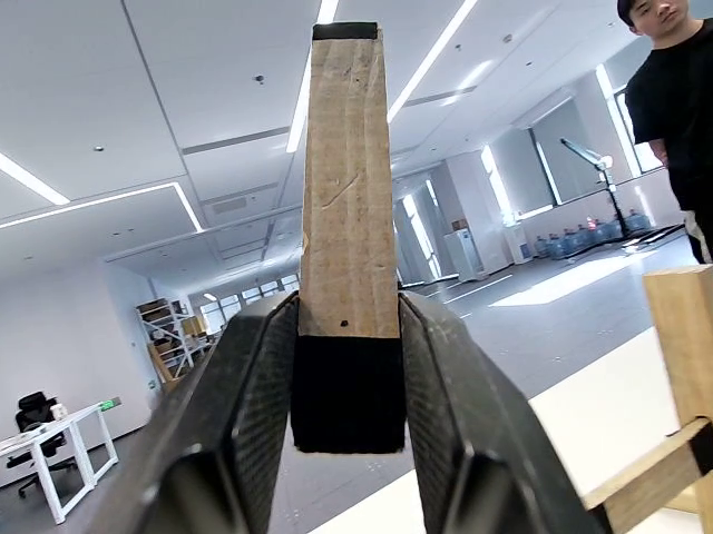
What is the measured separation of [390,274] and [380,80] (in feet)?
0.24

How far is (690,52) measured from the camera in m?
1.03

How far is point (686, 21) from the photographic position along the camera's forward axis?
100.7 centimetres

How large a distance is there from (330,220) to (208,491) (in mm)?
74

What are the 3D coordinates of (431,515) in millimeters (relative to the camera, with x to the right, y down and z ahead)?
(14, 44, 64)

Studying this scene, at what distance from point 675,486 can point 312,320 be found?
0.817 feet

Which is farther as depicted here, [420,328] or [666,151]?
[666,151]

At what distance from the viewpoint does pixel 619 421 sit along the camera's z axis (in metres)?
0.45

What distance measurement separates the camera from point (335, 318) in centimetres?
9.4

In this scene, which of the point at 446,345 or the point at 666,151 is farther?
the point at 666,151

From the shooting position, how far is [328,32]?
12.3 cm

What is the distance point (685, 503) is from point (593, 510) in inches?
8.87

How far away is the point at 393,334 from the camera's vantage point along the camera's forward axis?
0.09 m

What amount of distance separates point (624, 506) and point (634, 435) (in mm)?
309

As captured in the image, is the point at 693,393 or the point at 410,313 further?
the point at 693,393

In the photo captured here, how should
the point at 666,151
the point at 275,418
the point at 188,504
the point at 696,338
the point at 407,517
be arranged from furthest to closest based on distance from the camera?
1. the point at 666,151
2. the point at 407,517
3. the point at 696,338
4. the point at 275,418
5. the point at 188,504

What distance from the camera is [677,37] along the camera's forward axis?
103.2 cm

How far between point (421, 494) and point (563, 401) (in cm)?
58.4

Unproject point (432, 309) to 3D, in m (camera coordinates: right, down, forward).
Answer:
(0.019, 0.006, 0.082)

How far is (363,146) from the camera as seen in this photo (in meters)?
0.11

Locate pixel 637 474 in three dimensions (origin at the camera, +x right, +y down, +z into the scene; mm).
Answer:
(162, 109, 193)

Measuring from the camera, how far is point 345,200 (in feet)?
0.34

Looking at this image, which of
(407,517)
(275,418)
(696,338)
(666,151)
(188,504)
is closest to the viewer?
(188,504)
